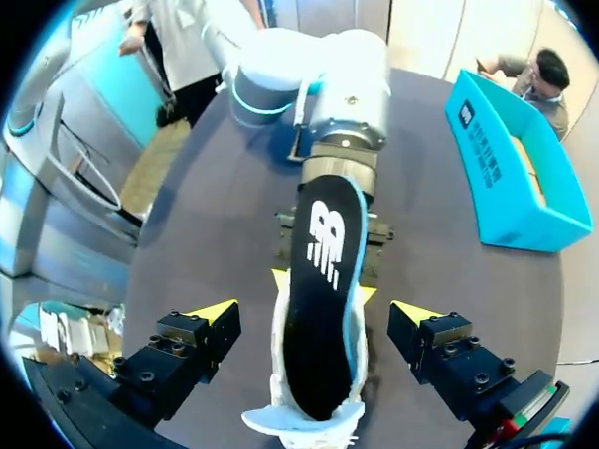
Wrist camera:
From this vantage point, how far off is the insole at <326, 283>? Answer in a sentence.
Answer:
The camera is 14.3 centimetres from the insole at <326, 283>.
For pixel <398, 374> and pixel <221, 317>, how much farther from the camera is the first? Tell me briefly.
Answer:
Something like 11.1 centimetres.
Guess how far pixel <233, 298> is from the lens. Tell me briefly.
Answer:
Estimated at 27.9 centimetres.
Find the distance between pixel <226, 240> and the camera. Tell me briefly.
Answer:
About 31.7 centimetres from the camera.
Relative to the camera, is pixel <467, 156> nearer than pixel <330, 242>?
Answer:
No
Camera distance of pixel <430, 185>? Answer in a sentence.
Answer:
It's about 30.6 centimetres away.
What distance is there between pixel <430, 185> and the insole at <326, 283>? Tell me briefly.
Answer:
approx 28.6 centimetres
